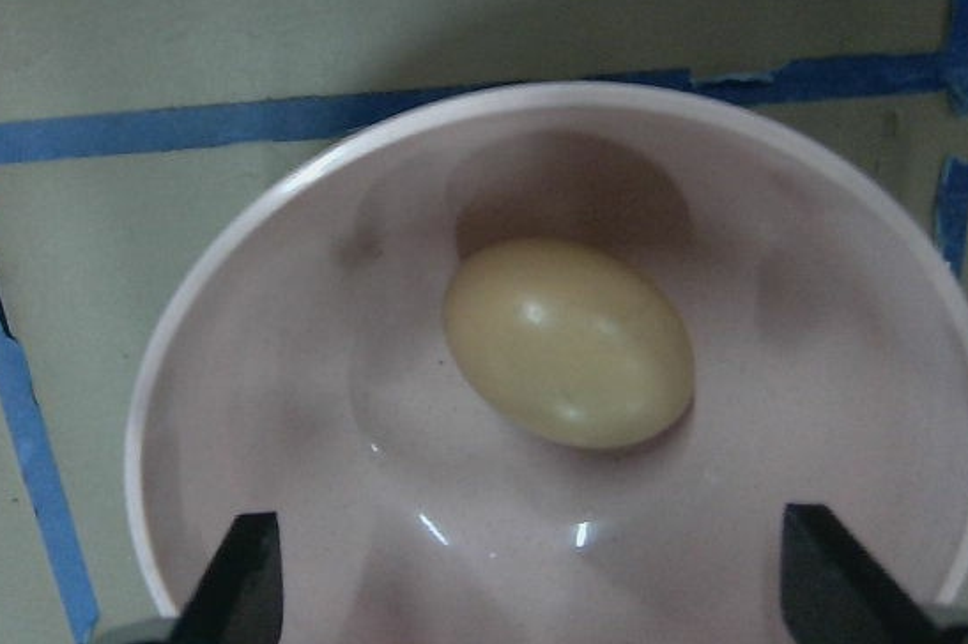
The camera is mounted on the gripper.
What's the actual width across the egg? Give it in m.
0.057 m

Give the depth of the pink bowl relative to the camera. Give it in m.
0.190 m

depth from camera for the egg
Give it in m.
0.168 m

